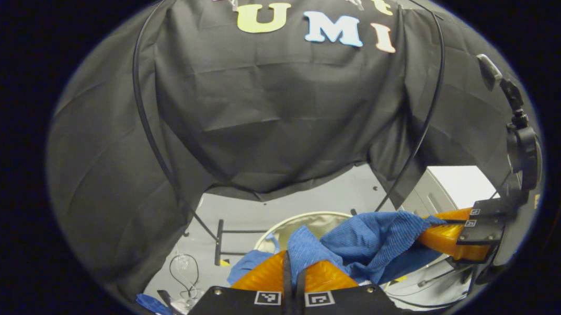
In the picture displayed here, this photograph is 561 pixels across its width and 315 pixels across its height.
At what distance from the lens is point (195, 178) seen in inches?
40.43

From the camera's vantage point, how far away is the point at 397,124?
100.8 cm

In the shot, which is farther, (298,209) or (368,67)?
(298,209)

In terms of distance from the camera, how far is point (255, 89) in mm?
793

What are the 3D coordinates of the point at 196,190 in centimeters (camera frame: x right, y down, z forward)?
(-59.1, 25.7, 104.8)

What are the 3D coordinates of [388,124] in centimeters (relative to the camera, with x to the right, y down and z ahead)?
(79.3, -28.9, 103.0)

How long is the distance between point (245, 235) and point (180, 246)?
473 millimetres

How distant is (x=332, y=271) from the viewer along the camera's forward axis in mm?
85

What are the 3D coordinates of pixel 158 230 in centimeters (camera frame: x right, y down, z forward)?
(-74.2, 47.2, 70.7)

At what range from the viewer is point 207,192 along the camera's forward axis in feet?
3.766

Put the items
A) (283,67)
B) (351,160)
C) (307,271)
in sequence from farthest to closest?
(351,160)
(283,67)
(307,271)

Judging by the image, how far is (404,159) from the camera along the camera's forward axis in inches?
38.93

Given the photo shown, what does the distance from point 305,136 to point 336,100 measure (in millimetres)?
304

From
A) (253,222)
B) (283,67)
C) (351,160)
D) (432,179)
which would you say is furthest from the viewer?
(351,160)

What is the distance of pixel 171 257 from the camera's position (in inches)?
28.48

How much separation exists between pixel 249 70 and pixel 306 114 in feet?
1.358

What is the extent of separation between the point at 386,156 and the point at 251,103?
108.0 cm

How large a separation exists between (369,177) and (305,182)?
52.9 centimetres

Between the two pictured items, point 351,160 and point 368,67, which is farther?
point 351,160

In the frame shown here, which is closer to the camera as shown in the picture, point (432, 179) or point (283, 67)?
point (432, 179)

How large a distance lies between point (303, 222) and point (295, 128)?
1.921ft

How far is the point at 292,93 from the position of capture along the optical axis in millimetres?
819

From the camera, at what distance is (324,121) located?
0.921 meters
